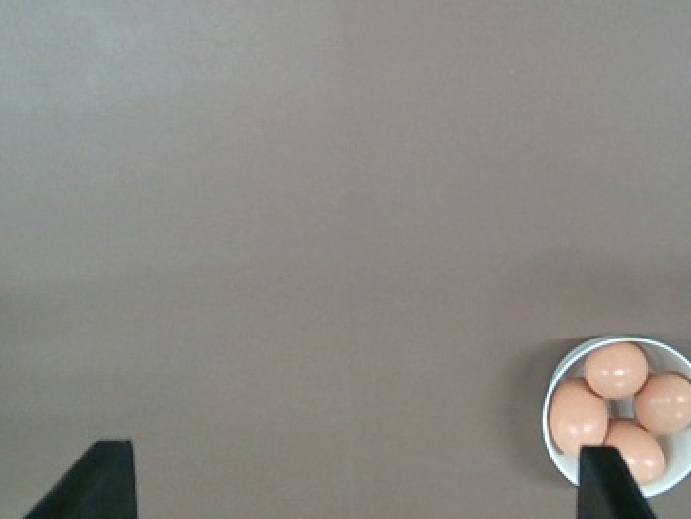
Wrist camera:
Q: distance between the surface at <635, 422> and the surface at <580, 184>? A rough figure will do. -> I'd say 173 mm.
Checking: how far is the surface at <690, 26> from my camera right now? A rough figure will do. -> Looks like 504 mm.
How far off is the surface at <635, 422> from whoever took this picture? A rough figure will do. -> Maybe 531 mm.
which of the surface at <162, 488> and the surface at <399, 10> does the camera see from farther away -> Probably the surface at <162, 488>.
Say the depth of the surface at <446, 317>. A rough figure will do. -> Maybe 564 mm.
